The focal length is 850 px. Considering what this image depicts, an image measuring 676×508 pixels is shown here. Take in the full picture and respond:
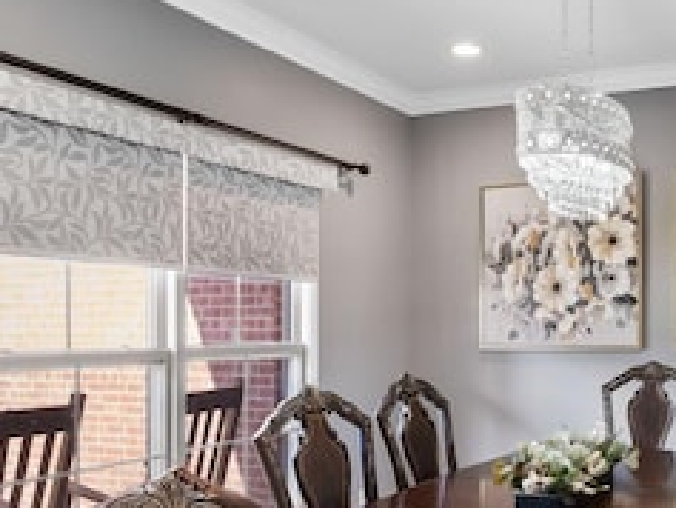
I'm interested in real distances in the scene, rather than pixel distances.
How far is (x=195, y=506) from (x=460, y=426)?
411cm

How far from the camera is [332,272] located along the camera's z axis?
15.2 ft

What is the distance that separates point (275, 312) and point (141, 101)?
135cm

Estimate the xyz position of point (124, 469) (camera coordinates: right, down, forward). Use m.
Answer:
(-0.82, 0.87, 3.55)

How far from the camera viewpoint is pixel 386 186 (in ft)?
16.8

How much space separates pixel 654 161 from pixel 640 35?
0.78m

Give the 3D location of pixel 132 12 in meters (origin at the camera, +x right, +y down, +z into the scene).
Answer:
(-0.75, -0.92, 3.59)

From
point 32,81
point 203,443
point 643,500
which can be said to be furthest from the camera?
point 203,443

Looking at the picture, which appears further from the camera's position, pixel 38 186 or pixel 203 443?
pixel 203 443

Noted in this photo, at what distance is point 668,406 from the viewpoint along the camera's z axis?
3.85m

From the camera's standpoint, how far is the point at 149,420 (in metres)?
3.68

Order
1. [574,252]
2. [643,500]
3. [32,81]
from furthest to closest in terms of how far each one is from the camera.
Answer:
[574,252]
[32,81]
[643,500]

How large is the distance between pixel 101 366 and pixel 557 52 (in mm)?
2682

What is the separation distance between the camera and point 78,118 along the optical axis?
3248mm

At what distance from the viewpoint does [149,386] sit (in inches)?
145

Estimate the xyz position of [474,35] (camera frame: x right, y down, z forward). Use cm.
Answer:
(69, -106, 420)

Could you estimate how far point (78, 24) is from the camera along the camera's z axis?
338cm

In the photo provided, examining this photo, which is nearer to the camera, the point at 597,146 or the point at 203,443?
the point at 597,146

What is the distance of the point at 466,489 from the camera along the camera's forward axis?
9.50 feet

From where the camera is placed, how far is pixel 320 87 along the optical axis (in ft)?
15.2

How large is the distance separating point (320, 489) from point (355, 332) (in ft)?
7.01

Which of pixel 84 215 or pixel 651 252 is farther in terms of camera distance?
pixel 651 252

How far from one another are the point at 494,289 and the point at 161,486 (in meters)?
3.97
